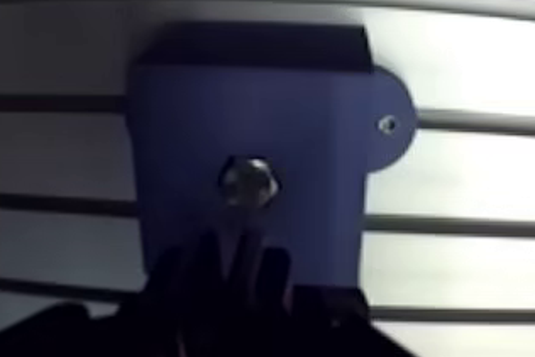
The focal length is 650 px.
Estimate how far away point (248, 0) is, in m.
0.245
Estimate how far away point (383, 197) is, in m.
0.281
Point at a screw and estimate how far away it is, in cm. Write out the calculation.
Location: (249, 183)
Endpoints: (220, 183), (278, 183)
Apparent size = 278 - 220 = 58 px
True size ~ 1.8 cm
Distance from the camera = focal length * true size / apparent size = 650 * 1.8 / 58 = 20.2 cm
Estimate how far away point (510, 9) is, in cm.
25.0
